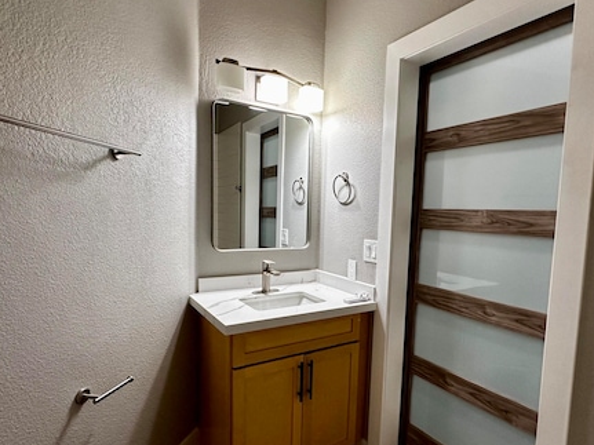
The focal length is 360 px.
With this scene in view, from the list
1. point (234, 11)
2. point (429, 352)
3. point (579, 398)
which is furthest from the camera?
point (234, 11)

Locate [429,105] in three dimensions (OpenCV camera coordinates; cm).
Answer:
(64, -55, 168)

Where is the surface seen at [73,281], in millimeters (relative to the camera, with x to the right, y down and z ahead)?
(-697, 195, 1203)

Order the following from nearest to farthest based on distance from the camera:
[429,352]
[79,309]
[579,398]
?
[579,398] → [79,309] → [429,352]

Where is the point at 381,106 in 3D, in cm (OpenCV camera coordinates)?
(42, -56, 175)

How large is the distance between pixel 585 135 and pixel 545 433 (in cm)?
92

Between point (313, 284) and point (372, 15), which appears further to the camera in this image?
point (313, 284)

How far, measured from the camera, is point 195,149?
190 centimetres

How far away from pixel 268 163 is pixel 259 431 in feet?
4.55

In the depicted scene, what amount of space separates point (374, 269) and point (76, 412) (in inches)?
51.7

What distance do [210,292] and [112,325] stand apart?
0.62 meters

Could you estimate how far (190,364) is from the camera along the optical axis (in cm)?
185

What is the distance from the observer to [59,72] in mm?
1170

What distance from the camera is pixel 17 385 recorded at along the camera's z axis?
1039 millimetres

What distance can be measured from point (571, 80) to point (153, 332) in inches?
69.4

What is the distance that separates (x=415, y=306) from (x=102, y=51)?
1.64 metres

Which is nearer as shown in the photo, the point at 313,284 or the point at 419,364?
the point at 419,364

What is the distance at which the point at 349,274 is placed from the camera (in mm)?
1960

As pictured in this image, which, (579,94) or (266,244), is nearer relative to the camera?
(579,94)

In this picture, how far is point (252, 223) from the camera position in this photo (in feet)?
6.93

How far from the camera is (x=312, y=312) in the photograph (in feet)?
5.14

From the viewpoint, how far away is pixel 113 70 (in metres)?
1.37

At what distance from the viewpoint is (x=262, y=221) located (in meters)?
2.14
